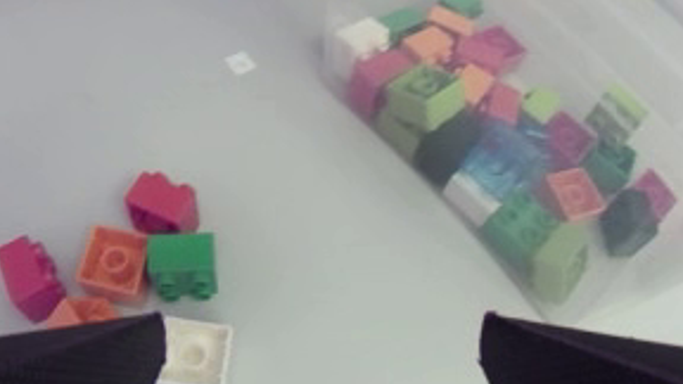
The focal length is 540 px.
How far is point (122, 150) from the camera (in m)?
0.30
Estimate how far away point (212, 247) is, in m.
0.24
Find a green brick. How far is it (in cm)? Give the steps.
Pixel: (179, 252)
Opposite edges: (147, 268), (214, 264)
Size in pixels = sqrt((214 - 147)**2 + (268 - 264)**2) = 67 px
True size ~ 3.1 cm
Distance from the camera = focal length * true size / size in pixels = 540 * 3.1 / 67 = 25.0 cm
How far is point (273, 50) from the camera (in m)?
0.36
